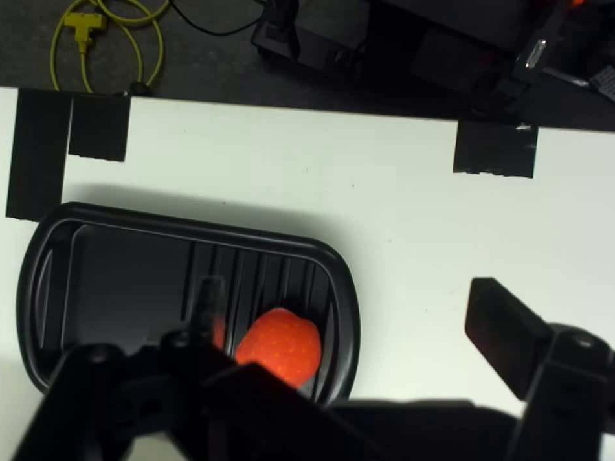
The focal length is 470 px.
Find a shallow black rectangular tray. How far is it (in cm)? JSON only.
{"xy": [116, 263], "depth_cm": 37.6}
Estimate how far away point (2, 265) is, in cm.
39.9
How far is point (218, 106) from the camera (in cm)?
35.5
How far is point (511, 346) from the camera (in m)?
0.13
